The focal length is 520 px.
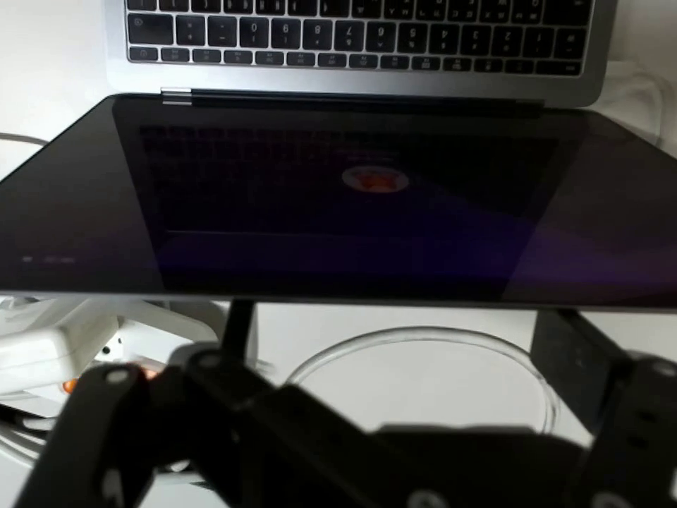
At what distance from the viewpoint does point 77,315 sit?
252mm

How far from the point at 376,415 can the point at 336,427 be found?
31.5 cm

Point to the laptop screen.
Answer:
[356, 232]

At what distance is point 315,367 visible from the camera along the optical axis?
1.219 feet

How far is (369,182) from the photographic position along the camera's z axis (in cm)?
20.7

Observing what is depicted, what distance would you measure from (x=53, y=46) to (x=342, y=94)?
18.0cm

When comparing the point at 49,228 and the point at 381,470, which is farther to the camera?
the point at 49,228

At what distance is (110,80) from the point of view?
1.016 ft

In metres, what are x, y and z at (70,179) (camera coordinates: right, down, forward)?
(-0.103, -0.029, 0.193)

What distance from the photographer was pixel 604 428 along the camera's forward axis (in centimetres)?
9.2

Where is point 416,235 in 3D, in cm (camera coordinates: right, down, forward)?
(2.5, -0.6, 17.0)

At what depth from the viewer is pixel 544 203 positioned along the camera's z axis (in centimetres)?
19.9

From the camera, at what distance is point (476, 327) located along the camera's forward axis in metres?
0.375

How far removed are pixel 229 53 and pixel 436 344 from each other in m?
0.240

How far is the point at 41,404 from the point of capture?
36.5 centimetres

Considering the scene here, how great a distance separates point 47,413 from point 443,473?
0.379 m

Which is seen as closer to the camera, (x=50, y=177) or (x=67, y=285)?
(x=67, y=285)

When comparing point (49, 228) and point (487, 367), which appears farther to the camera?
point (487, 367)
